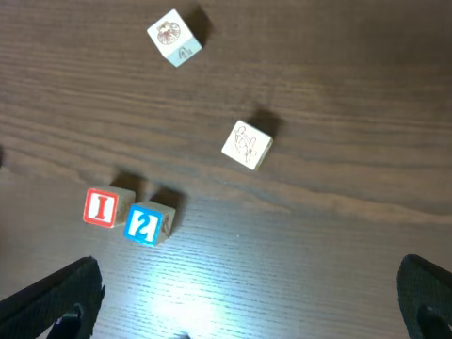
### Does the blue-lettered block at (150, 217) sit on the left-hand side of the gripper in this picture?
Yes.

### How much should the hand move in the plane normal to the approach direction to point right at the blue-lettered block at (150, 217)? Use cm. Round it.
It's 8 cm to the left and 7 cm down in the gripper's frame.

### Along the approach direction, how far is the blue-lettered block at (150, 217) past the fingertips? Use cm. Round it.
Still 14 cm.

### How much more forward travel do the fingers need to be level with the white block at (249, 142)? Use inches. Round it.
Something like 6 in.

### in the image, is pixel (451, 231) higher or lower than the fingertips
In the image, pixel (451, 231) appears higher than the fingertips.

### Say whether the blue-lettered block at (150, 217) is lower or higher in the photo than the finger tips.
The blue-lettered block at (150, 217) is higher in the photo.

